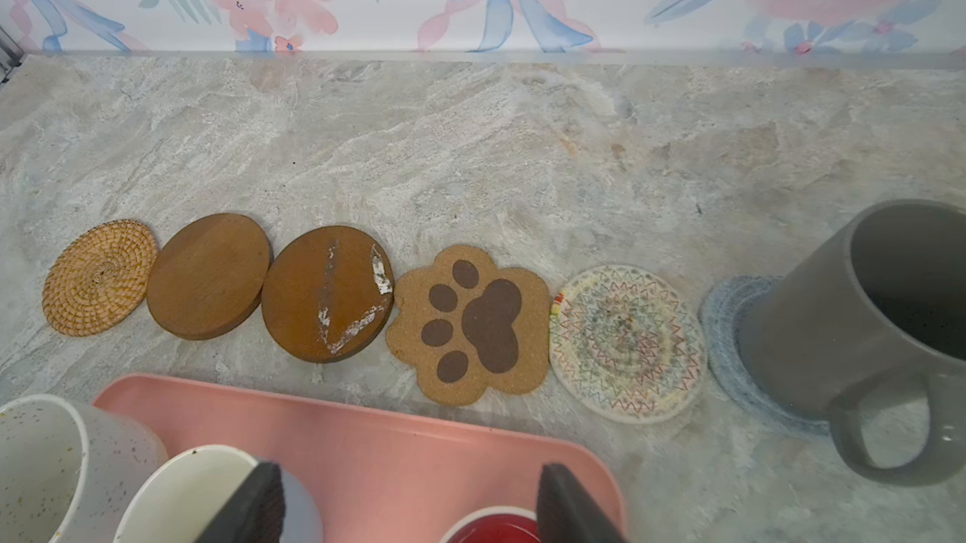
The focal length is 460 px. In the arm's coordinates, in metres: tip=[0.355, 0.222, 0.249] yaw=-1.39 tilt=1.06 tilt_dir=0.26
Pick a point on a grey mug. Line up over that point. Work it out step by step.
Grey mug: at (921, 307)
Going straight down, the gripper lands at: (461, 531)
Error right in the image: about 0.259 m
Error up in the image: about 0.098 m
Image right, in the arm's axes = (cos(yaw), sin(yaw)) = (cos(-1.39), sin(-1.39)) = (0.180, -0.984)
Image up, in the arm's axes = (-sin(yaw), cos(yaw)) = (0.984, 0.180)
Move = error right * image right + error up * image up = 0.259 * (0.180, -0.984) + 0.098 * (0.984, 0.180) = (0.143, -0.237) m
Goal = tip + move = (0.355, 0.222) + (0.143, -0.237) = (0.498, -0.015) m
Length of the move = sqrt(0.143^2 + (-0.237)^2) = 0.277 m
Lined up before the move (within 0.02 m)? 0.277 >= 0.02, so no
